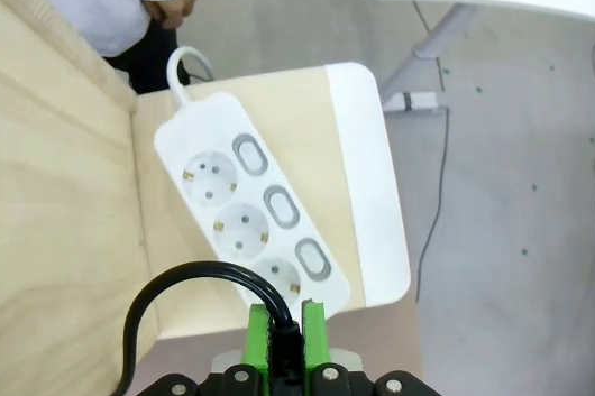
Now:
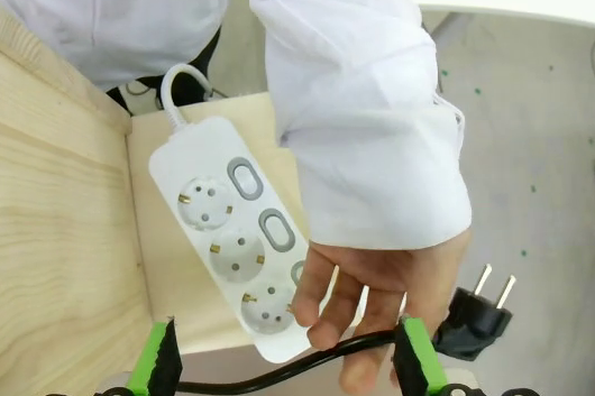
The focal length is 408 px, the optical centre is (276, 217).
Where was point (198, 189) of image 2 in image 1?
[202, 166]
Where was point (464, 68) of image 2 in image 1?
[465, 67]
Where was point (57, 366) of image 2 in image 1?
[57, 331]
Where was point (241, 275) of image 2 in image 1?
[245, 253]
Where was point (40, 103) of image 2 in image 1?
[50, 69]
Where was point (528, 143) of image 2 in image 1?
[528, 141]
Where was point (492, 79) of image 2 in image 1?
[493, 77]
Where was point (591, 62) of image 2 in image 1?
[591, 62]
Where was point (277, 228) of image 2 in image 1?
[282, 204]
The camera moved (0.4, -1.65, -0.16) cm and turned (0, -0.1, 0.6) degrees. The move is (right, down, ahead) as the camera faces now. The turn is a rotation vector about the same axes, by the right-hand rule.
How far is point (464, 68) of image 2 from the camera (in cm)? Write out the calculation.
In image 1: (465, 67)
Lens distortion: too large to triangulate
Depth ≈ 135.7 cm
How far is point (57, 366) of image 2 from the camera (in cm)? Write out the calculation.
In image 1: (57, 331)
Lens distortion: too large to triangulate
Depth ≈ 15.6 cm
